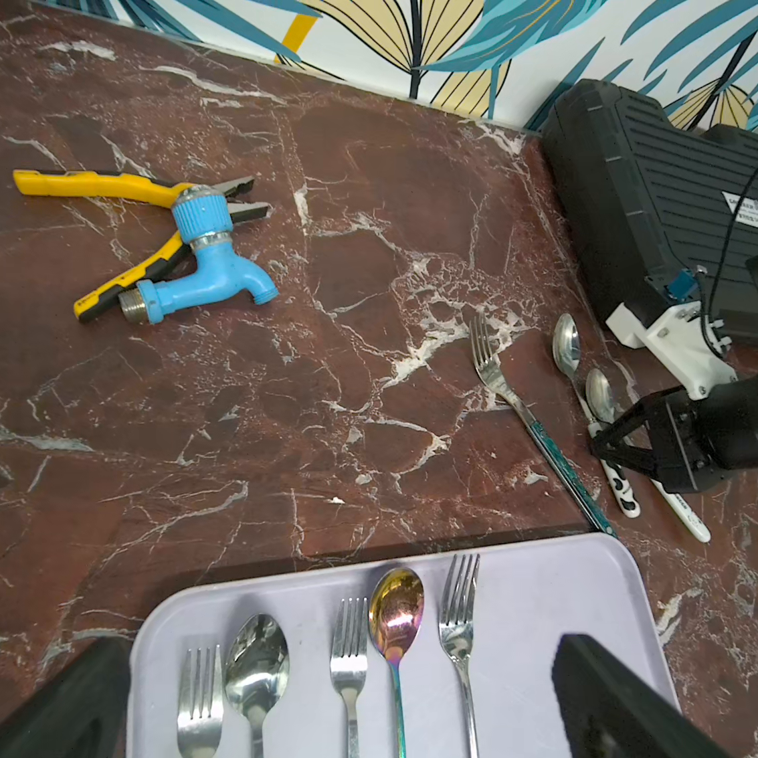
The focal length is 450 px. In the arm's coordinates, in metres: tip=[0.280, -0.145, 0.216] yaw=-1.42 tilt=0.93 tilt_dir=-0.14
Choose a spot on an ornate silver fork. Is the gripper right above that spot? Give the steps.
Ornate silver fork: at (348, 664)
Going straight down, the gripper lands at: (218, 625)
Error right in the picture ≈ 0.083 m
Error up in the picture ≈ -0.023 m
Picture right, in the arm's axes = (cos(yaw), sin(yaw)) = (cos(-1.42), sin(-1.42)) = (0.150, -0.989)
Picture up, in the arm's axes = (-sin(yaw), cos(yaw)) = (0.989, 0.150)
Move = error right * picture right + error up * picture up = 0.083 * (0.150, -0.989) + (-0.023) * (0.989, 0.150) = (-0.010, -0.086) m
Goal = tip + move = (0.280, -0.145) + (-0.010, -0.086) = (0.270, -0.231) m
Distance to move = sqrt((-0.010)^2 + (-0.086)^2) = 0.087 m
Lined up (within 0.02 m)? 0.087 >= 0.02, so no
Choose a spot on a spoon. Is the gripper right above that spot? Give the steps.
Spoon: at (259, 650)
Going straight down, the gripper lands at: (218, 625)
Error right in the picture ≈ 0.021 m
Error up in the picture ≈ -0.011 m
Picture right, in the arm's axes = (cos(yaw), sin(yaw)) = (cos(-1.42), sin(-1.42)) = (0.150, -0.989)
Picture up, in the arm's axes = (-sin(yaw), cos(yaw)) = (0.989, 0.150)
Move = error right * picture right + error up * picture up = 0.021 * (0.150, -0.989) + (-0.011) * (0.989, 0.150) = (-0.008, -0.022) m
Goal = tip + move = (0.280, -0.145) + (-0.008, -0.022) = (0.272, -0.167) m
Distance to move = sqrt((-0.008)^2 + (-0.022)^2) = 0.023 m
Lined up (within 0.02 m)? 0.023 >= 0.02, so no
